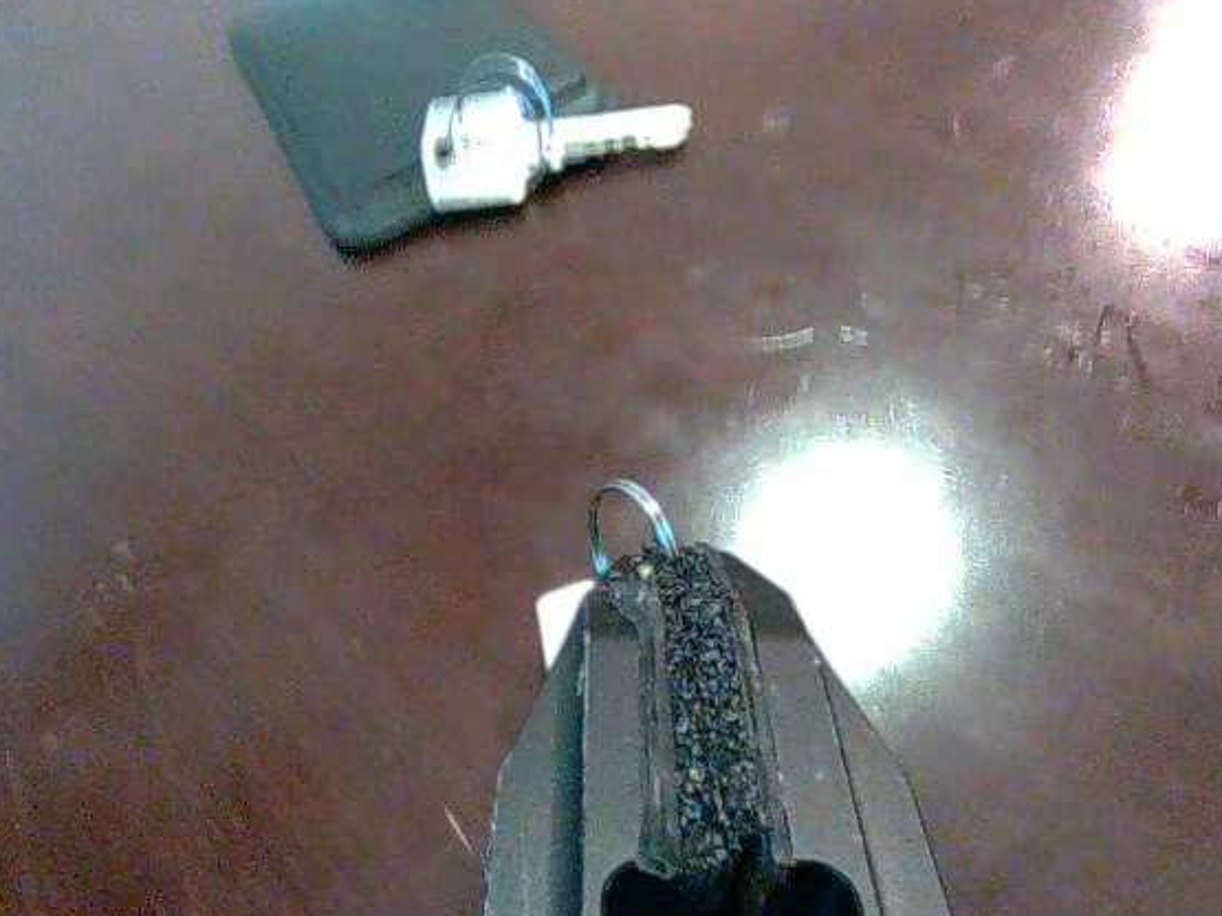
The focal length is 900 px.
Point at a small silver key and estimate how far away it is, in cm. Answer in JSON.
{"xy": [485, 148], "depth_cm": 18.5}
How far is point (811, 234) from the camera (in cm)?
16.7
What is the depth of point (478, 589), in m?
0.135
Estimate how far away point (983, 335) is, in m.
0.148
